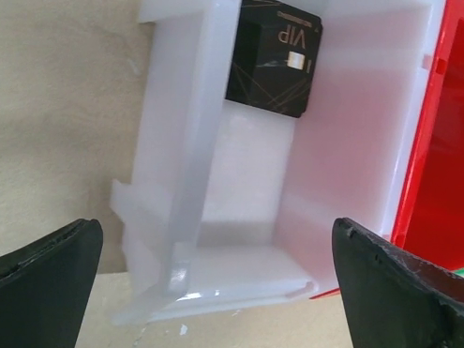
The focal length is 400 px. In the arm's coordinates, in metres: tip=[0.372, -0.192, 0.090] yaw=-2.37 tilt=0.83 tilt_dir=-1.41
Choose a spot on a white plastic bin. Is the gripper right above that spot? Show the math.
White plastic bin: pixel (250, 174)
Spot straight below the gripper: (144, 185)
Offset right in the picture ≈ 0.066 m
Offset up in the picture ≈ -0.001 m
Picture right, in the arm's axes = (cos(yaw), sin(yaw)) = (cos(-2.37), sin(-2.37)) = (-0.717, -0.697)
Picture up, in the arm's axes = (-sin(yaw), cos(yaw)) = (0.697, -0.717)
Move = offset right × picture right + offset up × picture up = 0.066 × (-0.717, -0.697) + (-0.001) × (0.697, -0.717) = (-0.048, -0.045) m
Target = tip + move = (0.372, -0.192) + (-0.048, -0.045) = (0.324, -0.237) m
Distance to move = √((-0.048)² + (-0.045)²) = 0.066 m
Lined up (within 0.02 m)? 0.066 ≥ 0.02, so no
